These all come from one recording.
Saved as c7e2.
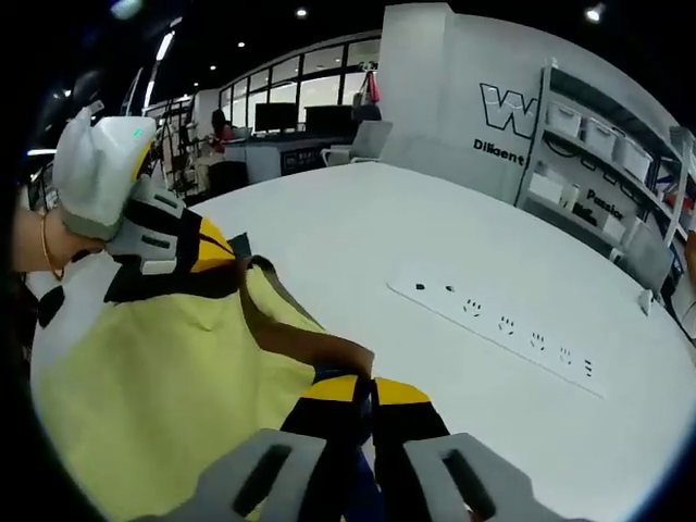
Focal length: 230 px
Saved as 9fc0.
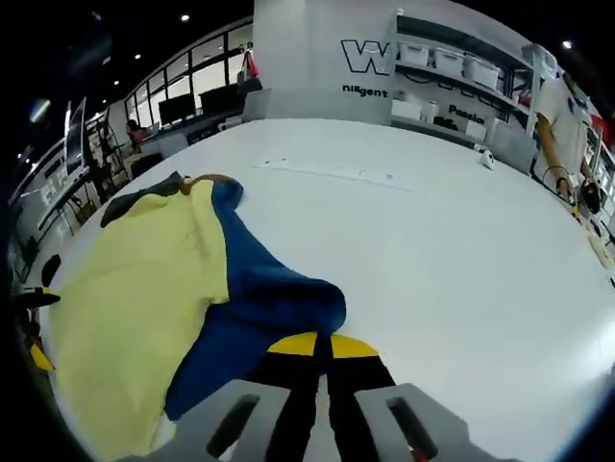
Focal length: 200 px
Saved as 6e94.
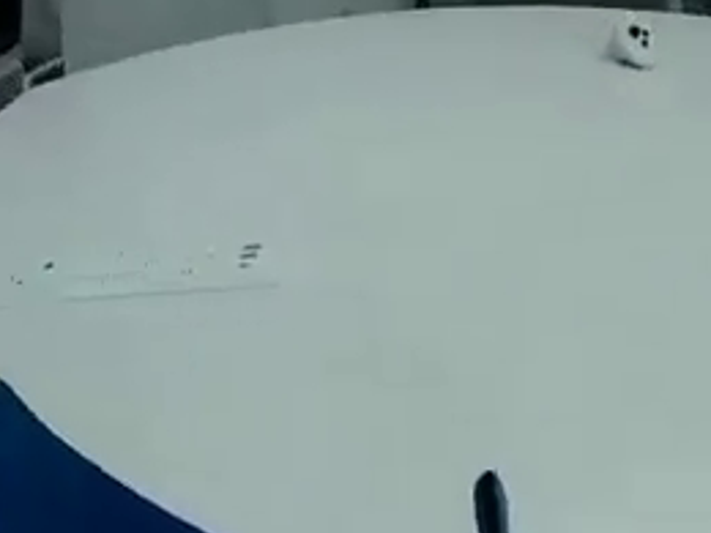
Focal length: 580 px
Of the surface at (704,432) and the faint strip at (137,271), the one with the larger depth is the faint strip at (137,271).
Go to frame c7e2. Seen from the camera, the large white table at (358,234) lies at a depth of 31.8 cm.
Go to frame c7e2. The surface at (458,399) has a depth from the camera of 13.5 cm.
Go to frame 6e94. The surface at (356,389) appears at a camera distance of 30.0 cm.
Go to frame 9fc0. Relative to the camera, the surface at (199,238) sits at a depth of 19.3 cm.
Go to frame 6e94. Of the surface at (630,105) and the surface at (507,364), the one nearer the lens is the surface at (507,364).
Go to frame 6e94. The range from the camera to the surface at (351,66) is 67.1 cm.
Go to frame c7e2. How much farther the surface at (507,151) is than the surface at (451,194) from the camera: 109.6 cm.
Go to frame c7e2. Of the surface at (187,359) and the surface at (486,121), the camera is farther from the surface at (486,121).
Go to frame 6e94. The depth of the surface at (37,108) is 86.3 cm.
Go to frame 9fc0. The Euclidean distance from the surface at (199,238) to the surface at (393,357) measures 21.4 cm.
